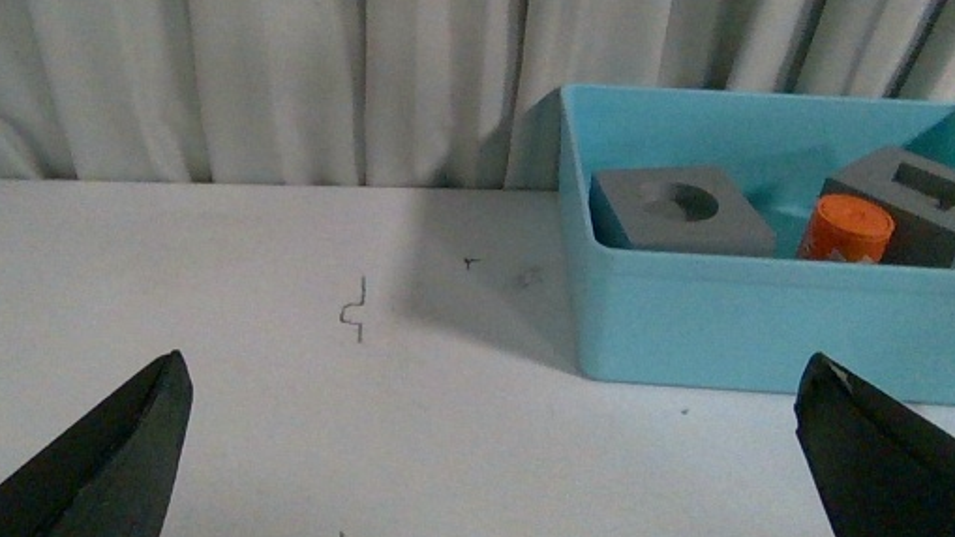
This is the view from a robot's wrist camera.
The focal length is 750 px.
**Question:** how much to nudge the hand left or right for the square-recess cube near (670, 211)
(in millimetres)
**Answer:** right 162

**Question:** The box near (738, 323) is to the right of the end effector, true? Yes or no?
**Answer:** Yes.

**Question:** would 400 mm of forward travel leave the gripper short of the box near (738, 323)
Yes or no?
**Answer:** No.

**Question:** Tell me how much farther the gripper must advance to line up with the square-recess cube near (670, 211). (in millimetres) Number only.
**Answer:** 344

